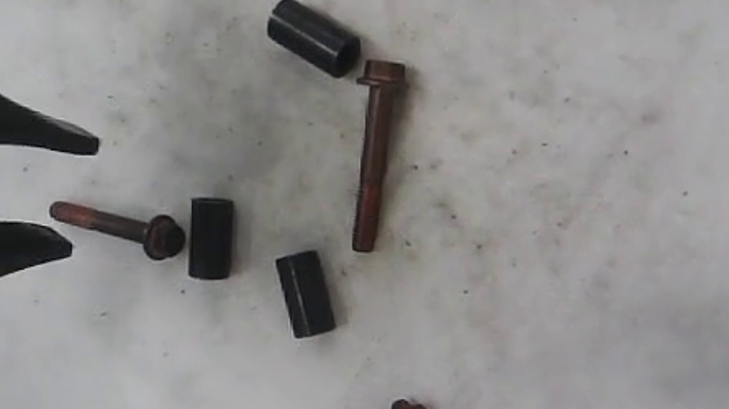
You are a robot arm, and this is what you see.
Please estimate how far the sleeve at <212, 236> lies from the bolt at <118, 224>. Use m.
about 0.051 m
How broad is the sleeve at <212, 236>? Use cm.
about 1.8 cm
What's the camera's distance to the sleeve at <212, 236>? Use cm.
about 33.6 cm
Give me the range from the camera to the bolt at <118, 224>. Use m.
about 0.358 m
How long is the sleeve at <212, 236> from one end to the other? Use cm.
about 3.4 cm
